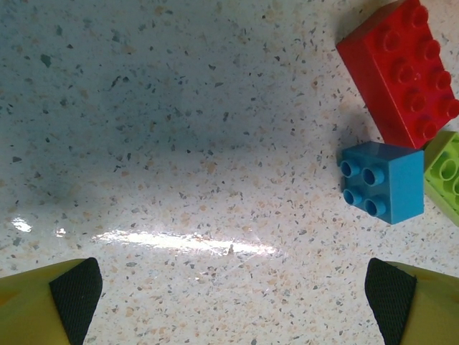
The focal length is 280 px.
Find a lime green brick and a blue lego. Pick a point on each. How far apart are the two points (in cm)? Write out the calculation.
Lime green brick: at (442, 150), depth ≈ 15.0 cm
Blue lego: at (383, 174), depth ≈ 12.5 cm
Offset in the image plane ≈ 4.8 cm
Depth offset = 15.0 − 12.5 = 2.5 cm
Distance = √(offset in the image plane² + depth offset²) = √(4.8² + 2.5²) = 5.4 cm
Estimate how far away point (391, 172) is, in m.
0.122
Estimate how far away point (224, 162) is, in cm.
13.2
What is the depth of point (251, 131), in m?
0.132
